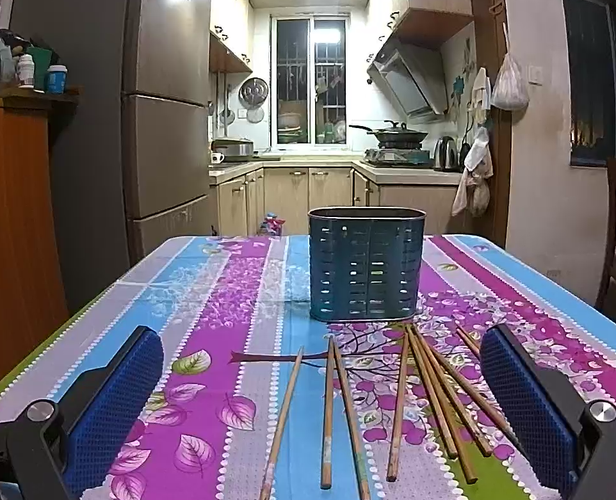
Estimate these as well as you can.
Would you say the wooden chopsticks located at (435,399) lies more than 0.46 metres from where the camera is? No
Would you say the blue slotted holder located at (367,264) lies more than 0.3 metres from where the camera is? Yes
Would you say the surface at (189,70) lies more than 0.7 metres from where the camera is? Yes
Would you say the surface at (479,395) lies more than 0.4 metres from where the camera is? No
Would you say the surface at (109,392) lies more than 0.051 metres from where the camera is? Yes
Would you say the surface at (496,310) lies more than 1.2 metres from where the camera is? No
